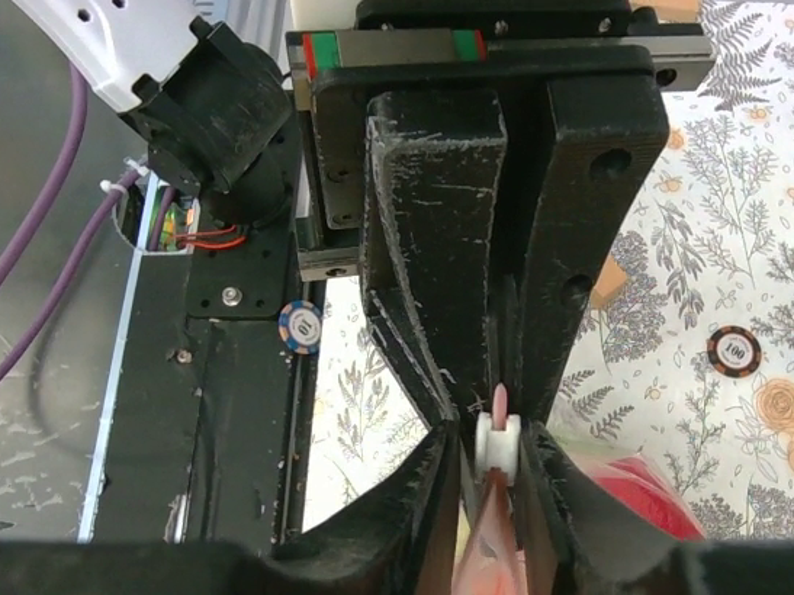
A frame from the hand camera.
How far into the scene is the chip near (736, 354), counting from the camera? Around 45.9 centimetres.
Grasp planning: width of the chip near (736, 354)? About 4.0 centimetres across.
